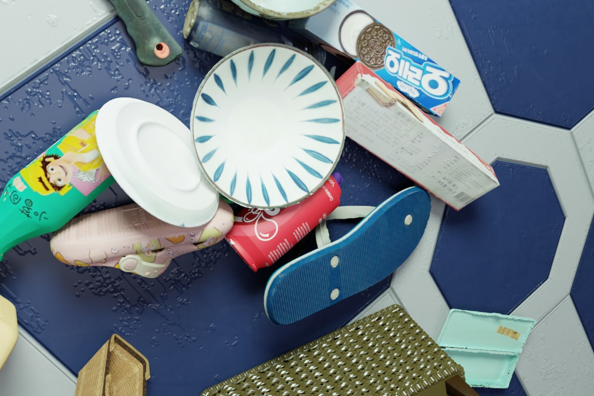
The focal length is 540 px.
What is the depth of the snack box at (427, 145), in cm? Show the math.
Opposite edges: (336, 81), (480, 197)
Physical span: about 23.7 cm
Span in the image = sqrt((480 - 336)^2 + (197 - 81)^2) = 185 px
Distance = focal length * physical span / span in the image = 540 * 23.7 / 185 = 69.2 cm
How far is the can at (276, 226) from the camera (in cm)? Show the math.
Opposite edges: (240, 257), (337, 172)
Physical span: about 15.7 cm
Span in the image = sqrt((337 - 240)^2 + (257 - 172)^2) = 129 px
Distance = focal length * physical span / span in the image = 540 * 15.7 / 129 = 65.7 cm
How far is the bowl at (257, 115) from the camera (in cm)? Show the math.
Opposite edges: (267, 43), (267, 209)
Physical span: about 18.7 cm
Span in the image = 209 - 43 = 166 px
Distance = focal length * physical span / span in the image = 540 * 18.7 / 166 = 60.8 cm
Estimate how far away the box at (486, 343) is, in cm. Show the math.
Opposite edges: (437, 340), (526, 340)
Physical span: about 14.6 cm
Span in the image = 526 - 437 = 89 px
Distance = focal length * physical span / span in the image = 540 * 14.6 / 89 = 88.6 cm
